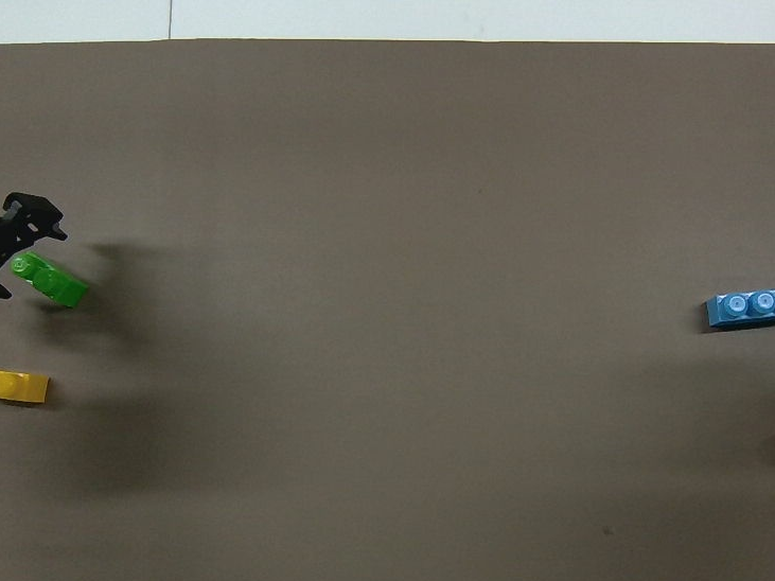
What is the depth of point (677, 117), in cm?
88.8
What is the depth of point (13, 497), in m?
0.837
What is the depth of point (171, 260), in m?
0.869
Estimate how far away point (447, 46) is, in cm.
89.6
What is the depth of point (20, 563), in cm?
82.3
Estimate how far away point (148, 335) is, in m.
0.852
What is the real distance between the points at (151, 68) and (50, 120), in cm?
13.7
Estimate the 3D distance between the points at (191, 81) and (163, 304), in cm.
28.0
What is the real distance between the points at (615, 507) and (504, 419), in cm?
16.3
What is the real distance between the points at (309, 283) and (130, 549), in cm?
36.2
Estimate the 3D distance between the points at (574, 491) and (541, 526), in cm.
5.5
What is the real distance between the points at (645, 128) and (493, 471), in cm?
45.4
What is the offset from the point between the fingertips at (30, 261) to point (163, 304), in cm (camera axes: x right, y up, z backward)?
13.4, -4.7, -3.7
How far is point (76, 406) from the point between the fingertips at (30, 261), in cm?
17.2
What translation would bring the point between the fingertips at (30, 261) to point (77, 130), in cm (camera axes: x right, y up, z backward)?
1.6, 16.7, -7.0
